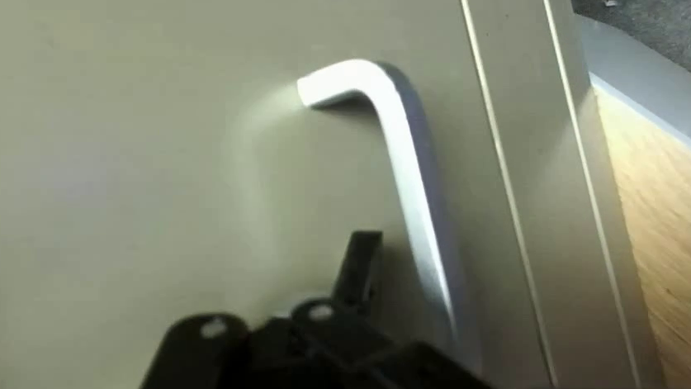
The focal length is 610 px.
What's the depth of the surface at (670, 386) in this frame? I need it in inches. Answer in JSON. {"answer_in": 12.7}
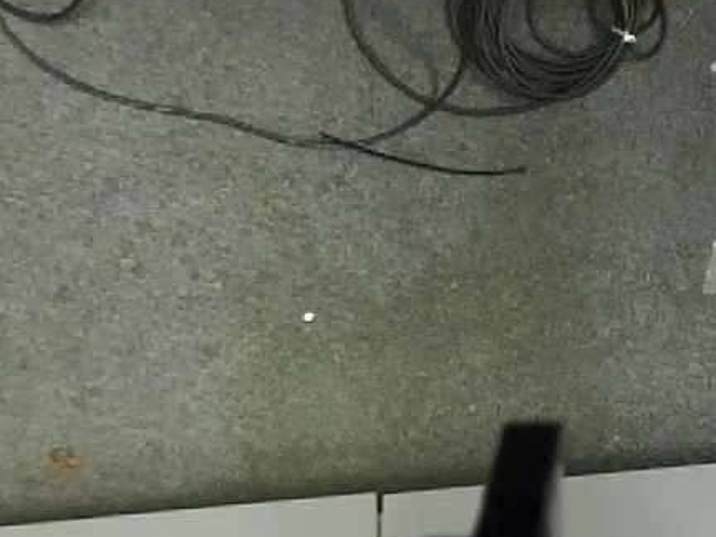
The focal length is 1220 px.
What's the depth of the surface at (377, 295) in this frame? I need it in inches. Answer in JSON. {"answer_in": 48.8}
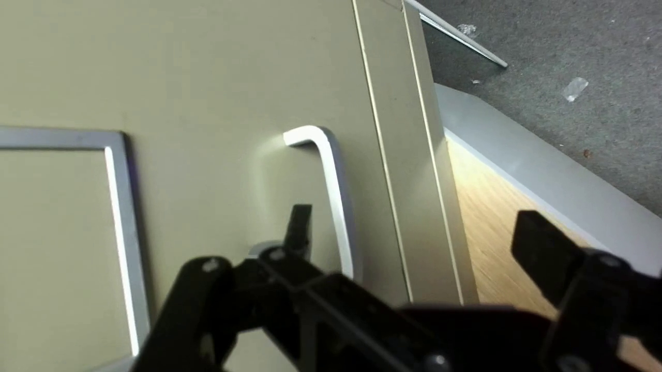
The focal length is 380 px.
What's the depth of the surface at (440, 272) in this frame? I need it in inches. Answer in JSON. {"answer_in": 13.1}
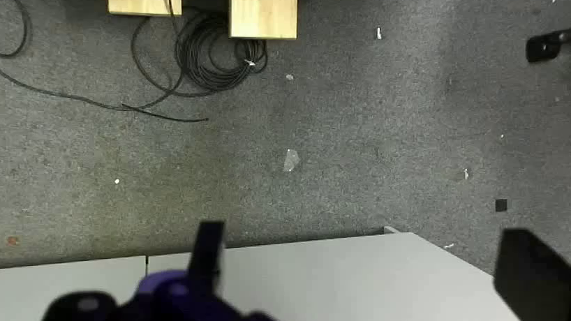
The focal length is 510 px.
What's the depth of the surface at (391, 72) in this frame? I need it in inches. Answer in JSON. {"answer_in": 54.3}
